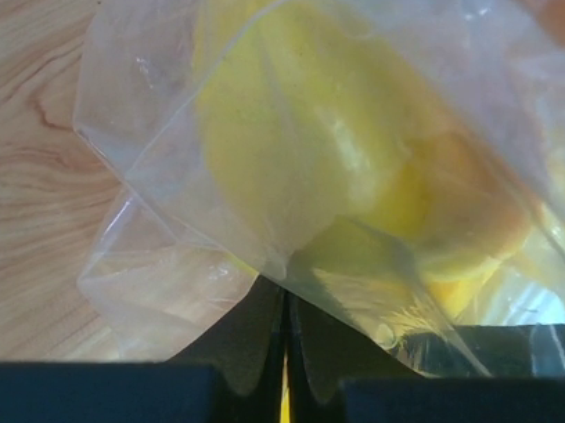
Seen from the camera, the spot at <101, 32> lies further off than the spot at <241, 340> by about 10.0 cm.
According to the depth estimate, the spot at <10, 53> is 17.5 cm from the camera.
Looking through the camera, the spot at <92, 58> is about 18.7 cm away.
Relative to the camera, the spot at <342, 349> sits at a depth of 8.4 cm.
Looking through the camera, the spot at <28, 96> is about 18.0 cm away.
